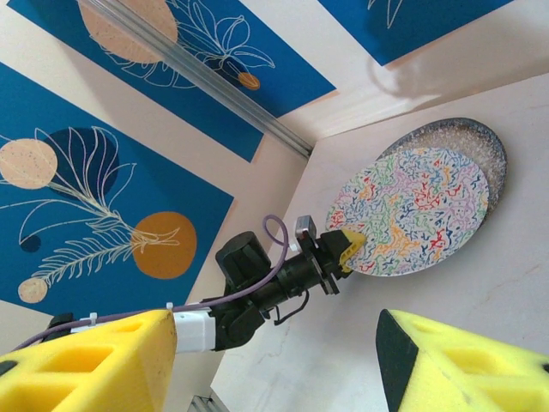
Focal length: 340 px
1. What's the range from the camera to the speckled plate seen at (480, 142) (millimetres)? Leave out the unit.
510
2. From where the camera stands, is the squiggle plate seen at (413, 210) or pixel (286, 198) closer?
squiggle plate seen at (413, 210)
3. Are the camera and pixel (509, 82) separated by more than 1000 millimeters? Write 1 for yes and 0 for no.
0
